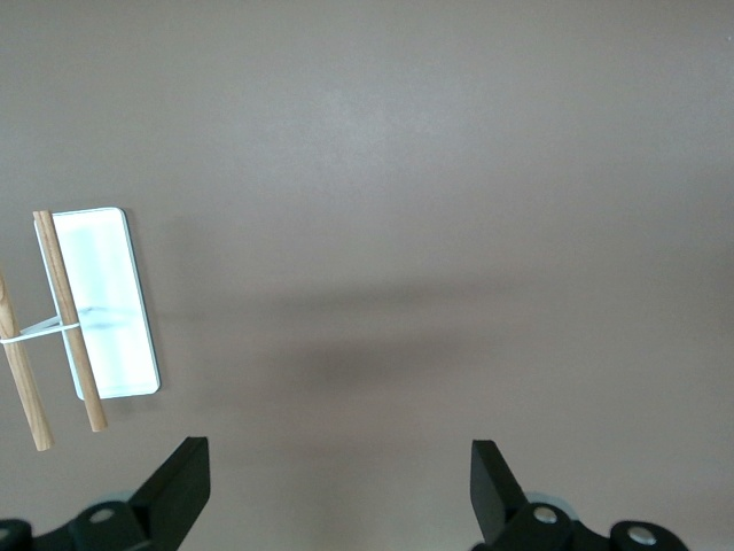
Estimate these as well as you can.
Compare the depth of pixel <513, 456> and pixel <150, 102>; which is closer to the camera?
Pixel <150, 102>

Estimate the true distance between pixel <655, 171> and pixel <234, 29>. I need it in inches.
Roughly 20.5 in

What's the camera's distance to pixel <655, 171>? I need it in inches.
Roughly 20.8 in

What's the range from the camera to pixel <234, 29>? I need it in inches.
Roughly 19.6 in

